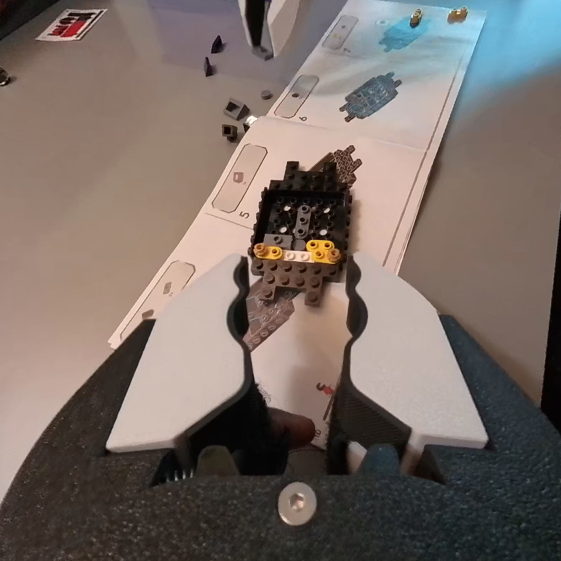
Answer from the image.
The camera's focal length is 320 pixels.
Input: Please tell me the depth of the spot at pixel [158, 332] as seen from the camera. Roughly is fine.
Output: 9 centimeters
Input: Please tell me the depth of the spot at pixel [296, 385] as seen from the camera. Roughly is fine.
Output: 15 centimeters
Input: Please tell me the depth of the spot at pixel [44, 90] as seen from the camera. Roughly is fine.
Output: 31 centimeters
